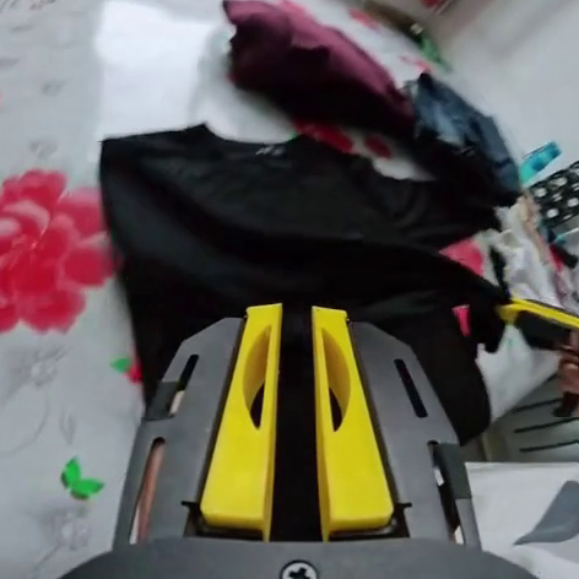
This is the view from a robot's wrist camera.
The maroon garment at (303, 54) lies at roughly 0.57 m from the camera.
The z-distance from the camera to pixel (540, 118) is 1.32 m.
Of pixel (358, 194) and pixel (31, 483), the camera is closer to pixel (31, 483).
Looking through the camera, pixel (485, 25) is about 1.45 m away.
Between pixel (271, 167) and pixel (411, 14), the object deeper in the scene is pixel (411, 14).
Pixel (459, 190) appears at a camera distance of 0.83 m.
